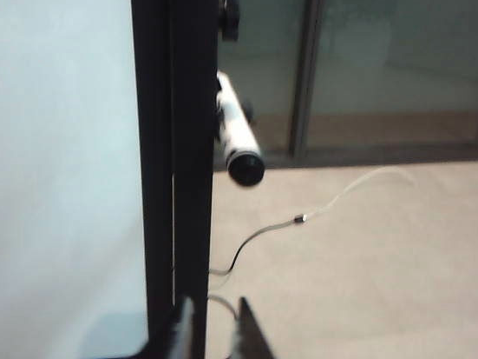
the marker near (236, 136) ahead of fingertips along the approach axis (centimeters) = 8.6
